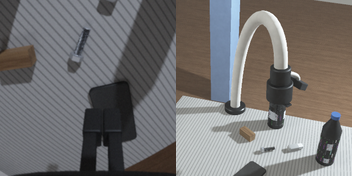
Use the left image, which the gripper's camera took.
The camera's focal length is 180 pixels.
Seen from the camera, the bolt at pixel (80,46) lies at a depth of 25.2 centimeters.
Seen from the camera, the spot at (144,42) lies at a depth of 25.9 centimeters.
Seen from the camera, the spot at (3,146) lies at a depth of 39.1 centimeters.
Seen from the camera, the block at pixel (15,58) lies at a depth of 24.7 centimeters.
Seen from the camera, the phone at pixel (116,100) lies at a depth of 30.4 centimeters.
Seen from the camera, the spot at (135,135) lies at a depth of 34.7 centimeters.
